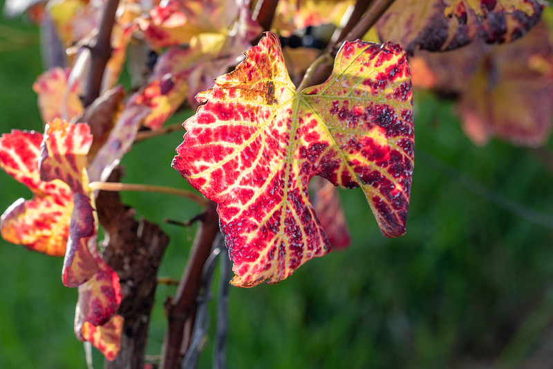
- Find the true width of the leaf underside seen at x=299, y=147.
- Around 10.0 cm across.
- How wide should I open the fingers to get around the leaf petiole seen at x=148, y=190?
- The leaf petiole seen at x=148, y=190: about 0.3 cm.
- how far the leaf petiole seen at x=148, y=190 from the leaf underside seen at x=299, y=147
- Just about 10.1 cm.
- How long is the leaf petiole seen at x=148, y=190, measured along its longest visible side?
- Around 6.1 cm, longest side.
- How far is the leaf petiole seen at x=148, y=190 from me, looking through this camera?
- Looks like 41.2 cm.
